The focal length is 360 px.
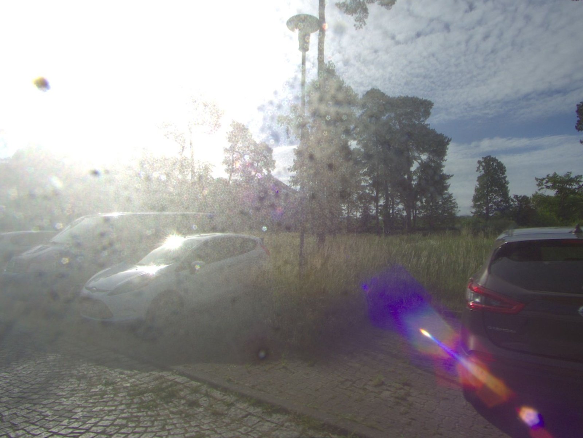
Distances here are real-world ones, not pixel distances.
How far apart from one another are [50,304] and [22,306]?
1.60ft

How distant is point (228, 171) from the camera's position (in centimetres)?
6972

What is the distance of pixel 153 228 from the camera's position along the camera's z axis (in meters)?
8.60

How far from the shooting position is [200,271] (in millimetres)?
6636

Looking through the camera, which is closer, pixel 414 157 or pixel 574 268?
pixel 574 268

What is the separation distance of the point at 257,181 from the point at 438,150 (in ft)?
106

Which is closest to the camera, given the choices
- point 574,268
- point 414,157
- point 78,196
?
point 574,268

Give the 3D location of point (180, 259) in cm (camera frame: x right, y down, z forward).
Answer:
(-192, 68, 636)

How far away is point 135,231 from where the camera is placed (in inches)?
345

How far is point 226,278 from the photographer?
7142 mm

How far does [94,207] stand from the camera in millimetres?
43293

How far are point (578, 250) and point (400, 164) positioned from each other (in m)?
45.1

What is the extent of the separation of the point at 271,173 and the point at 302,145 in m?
60.4

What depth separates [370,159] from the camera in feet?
170

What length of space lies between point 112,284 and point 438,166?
47053 mm

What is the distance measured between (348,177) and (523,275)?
6082cm

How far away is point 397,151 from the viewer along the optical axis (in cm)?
5141

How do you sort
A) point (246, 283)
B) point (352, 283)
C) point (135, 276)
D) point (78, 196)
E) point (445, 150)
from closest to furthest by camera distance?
point (135, 276), point (352, 283), point (246, 283), point (78, 196), point (445, 150)

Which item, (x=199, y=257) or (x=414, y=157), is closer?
(x=199, y=257)

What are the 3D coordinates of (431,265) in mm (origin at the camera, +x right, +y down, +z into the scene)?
(3705, 1183, 9202)

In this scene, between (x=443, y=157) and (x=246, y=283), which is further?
(x=443, y=157)

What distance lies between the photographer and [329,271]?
587 cm

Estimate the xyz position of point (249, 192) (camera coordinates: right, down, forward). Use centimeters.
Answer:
(-816, -487, 7041)
